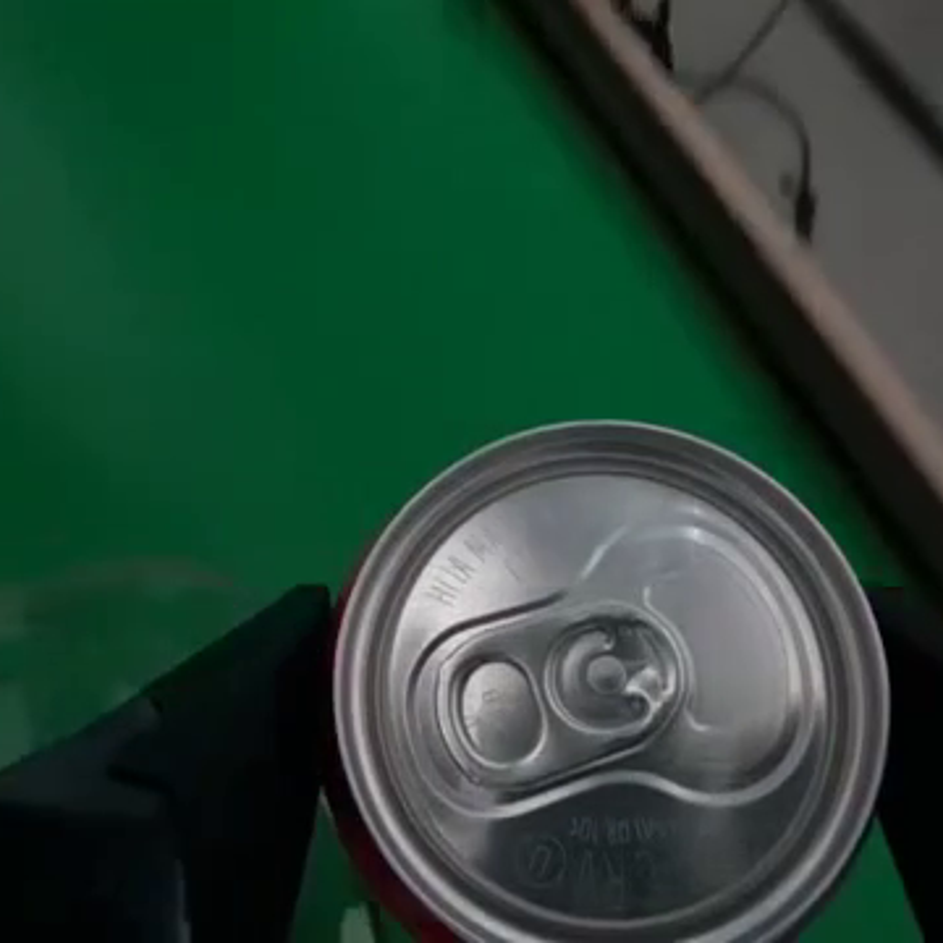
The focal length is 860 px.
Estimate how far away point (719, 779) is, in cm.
8.7
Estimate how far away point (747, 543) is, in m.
0.10
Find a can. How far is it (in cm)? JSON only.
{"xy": [609, 664], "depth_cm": 9.1}
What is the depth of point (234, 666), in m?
0.08
